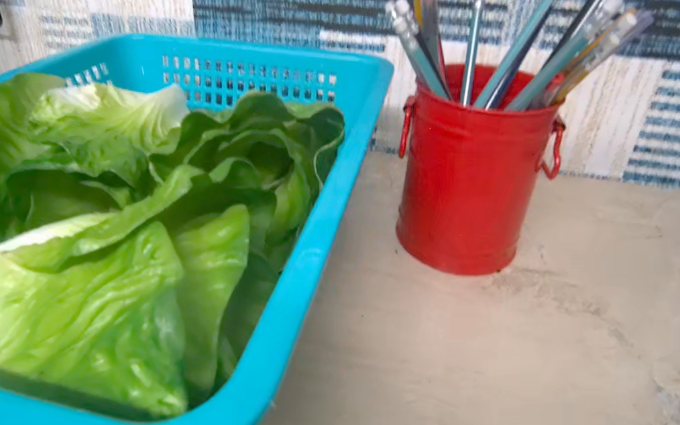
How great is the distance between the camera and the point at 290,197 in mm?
237

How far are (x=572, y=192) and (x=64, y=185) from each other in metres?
0.422

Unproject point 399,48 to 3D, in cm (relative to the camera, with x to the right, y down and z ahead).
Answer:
(5.9, -15.4, 46.3)

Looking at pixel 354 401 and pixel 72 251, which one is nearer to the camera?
pixel 72 251

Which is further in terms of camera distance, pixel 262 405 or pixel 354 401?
pixel 354 401

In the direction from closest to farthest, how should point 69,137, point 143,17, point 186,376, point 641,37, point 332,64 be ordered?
1. point 186,376
2. point 69,137
3. point 332,64
4. point 641,37
5. point 143,17

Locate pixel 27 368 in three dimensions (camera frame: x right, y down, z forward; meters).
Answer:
(-0.109, 0.051, 0.151)

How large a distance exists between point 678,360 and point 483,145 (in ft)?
0.561

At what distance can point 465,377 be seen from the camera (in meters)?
0.258

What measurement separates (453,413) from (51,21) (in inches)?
22.98

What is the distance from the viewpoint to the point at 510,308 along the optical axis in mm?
307

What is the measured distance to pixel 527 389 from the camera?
25.5cm

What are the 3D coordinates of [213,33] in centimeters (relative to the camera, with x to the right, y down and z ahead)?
(-14.0, -18.3, 49.6)

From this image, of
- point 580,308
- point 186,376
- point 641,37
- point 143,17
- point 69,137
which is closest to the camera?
point 186,376

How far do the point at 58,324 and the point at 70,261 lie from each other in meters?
0.024

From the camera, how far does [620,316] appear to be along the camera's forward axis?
0.310 m

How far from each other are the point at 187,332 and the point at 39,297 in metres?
0.067

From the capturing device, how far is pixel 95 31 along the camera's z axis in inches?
20.53

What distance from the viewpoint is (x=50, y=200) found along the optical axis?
0.264 meters

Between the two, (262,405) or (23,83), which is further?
(23,83)

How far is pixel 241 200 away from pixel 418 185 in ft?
0.499

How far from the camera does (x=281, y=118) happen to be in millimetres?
253

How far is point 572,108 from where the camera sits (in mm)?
457
